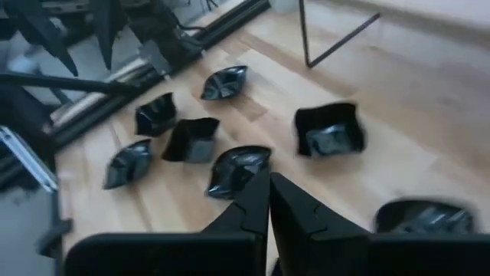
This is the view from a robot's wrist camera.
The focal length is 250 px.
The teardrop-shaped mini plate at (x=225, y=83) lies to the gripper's left.
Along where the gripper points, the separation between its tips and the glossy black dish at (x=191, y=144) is 0.298 metres.
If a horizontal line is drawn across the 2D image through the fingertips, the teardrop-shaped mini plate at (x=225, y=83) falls above it.
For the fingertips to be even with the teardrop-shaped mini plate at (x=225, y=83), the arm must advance 0.390 metres.
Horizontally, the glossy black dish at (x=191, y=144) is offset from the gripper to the left.
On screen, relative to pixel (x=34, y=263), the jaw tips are higher.
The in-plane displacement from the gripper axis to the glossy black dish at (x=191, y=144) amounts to 0.102 metres left and 0.102 metres down.
